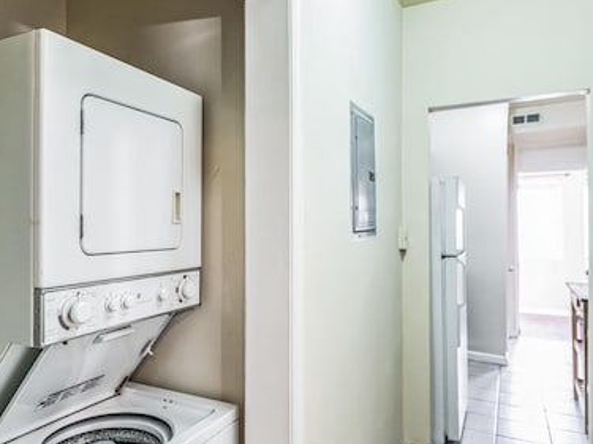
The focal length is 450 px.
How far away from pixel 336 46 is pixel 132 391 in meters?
1.52

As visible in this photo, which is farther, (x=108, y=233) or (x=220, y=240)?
(x=220, y=240)

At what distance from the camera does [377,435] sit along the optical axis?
225 centimetres

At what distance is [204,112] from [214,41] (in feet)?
0.82

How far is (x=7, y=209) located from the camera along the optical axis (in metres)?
1.03

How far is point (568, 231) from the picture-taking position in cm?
766

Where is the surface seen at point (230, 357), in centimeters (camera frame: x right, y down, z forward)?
(-24, 48, 155)

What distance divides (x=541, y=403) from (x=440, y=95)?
260 centimetres

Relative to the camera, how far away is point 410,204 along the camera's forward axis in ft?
9.30

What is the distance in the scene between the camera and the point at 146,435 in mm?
1406

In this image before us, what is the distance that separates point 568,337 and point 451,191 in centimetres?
430

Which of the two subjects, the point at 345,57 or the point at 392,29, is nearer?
the point at 345,57

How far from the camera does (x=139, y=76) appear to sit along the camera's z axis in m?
1.29

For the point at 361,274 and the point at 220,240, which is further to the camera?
the point at 361,274

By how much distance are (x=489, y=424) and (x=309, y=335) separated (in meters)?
2.47

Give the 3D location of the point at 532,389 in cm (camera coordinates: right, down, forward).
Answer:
(200, 145, 402)

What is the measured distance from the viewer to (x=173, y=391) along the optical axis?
1.63 meters

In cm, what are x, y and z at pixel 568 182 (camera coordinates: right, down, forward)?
(430, -62, 760)

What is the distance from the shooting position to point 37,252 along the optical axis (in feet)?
3.25

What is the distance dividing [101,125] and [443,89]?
2171 millimetres

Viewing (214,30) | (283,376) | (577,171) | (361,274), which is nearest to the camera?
(283,376)

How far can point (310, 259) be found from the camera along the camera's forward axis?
1.49m

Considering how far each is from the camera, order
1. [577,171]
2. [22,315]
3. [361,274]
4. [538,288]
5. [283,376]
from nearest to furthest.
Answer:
[22,315]
[283,376]
[361,274]
[577,171]
[538,288]
